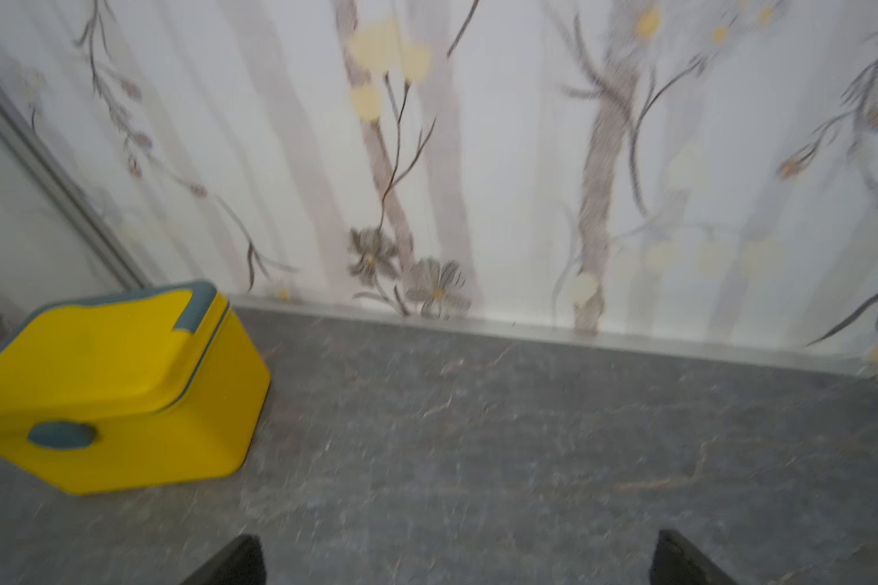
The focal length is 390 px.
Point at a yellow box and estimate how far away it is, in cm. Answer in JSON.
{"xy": [115, 386], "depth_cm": 35.3}
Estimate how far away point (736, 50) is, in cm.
32.0
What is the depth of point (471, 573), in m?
0.358
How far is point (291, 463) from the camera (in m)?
0.457
